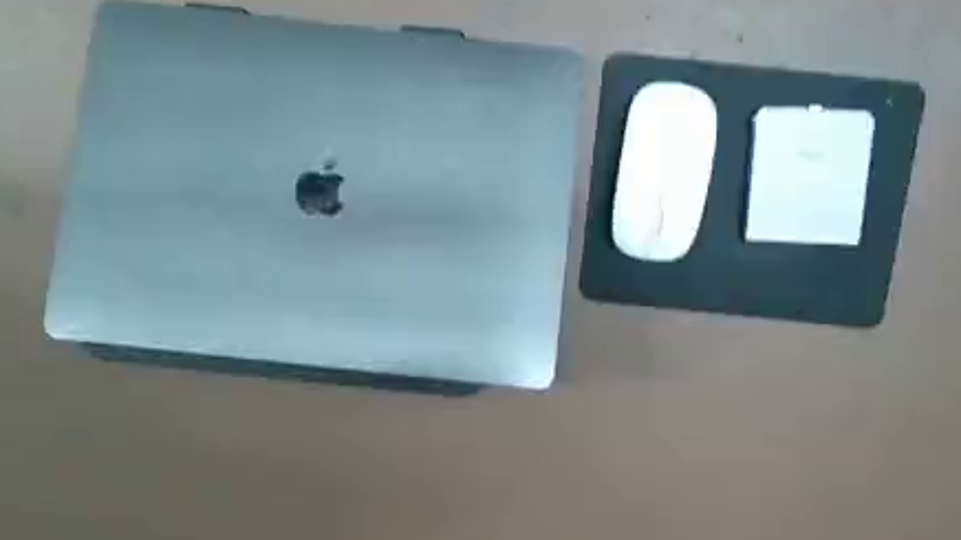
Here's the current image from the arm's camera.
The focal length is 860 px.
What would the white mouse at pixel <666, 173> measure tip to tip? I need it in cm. Approximately 11.2 centimeters.
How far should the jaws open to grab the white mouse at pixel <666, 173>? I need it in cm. 6.0 centimeters wide.
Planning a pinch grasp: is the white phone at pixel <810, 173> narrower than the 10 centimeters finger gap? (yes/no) yes
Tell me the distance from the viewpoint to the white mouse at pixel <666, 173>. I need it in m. It's 0.539 meters away.
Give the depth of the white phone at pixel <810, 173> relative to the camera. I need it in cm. Around 55.4 centimeters.
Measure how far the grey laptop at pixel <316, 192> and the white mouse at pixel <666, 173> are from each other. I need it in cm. About 21.7 centimeters, straight-line.
